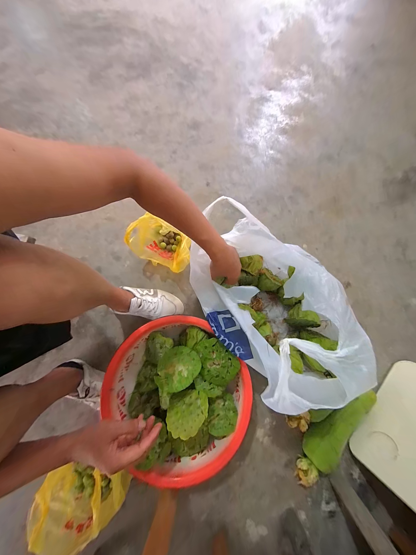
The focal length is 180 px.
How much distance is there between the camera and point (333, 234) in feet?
2.160

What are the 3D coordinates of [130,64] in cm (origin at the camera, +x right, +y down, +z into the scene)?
(-36.4, -99.7, 83.2)

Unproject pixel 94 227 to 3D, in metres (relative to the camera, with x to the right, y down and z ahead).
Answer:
(-0.425, -0.188, 0.668)

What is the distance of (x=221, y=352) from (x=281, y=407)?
6.65 inches

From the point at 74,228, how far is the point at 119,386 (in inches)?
22.52

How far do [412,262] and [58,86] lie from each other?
164.6cm

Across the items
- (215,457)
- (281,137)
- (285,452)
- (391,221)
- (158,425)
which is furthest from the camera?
(281,137)

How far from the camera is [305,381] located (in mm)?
316

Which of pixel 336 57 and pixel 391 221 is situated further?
pixel 336 57

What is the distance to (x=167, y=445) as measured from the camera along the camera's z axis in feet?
1.325

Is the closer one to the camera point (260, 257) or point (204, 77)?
point (260, 257)

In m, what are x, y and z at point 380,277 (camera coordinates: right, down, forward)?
(0.587, -0.001, 0.604)

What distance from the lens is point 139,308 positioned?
50.0 centimetres

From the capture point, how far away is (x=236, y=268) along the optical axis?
396 mm

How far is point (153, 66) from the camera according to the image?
0.907 m

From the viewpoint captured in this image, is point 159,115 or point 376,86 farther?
point 376,86

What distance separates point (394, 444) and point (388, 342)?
0.250m

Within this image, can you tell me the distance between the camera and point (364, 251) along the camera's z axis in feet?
2.101

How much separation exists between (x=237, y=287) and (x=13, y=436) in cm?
42.2

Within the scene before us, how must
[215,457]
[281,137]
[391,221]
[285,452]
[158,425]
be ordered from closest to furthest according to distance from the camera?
[158,425] < [215,457] < [285,452] < [391,221] < [281,137]

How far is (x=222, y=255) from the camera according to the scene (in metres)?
0.347

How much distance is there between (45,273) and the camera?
7.77 inches

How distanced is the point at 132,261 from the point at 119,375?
1.148ft
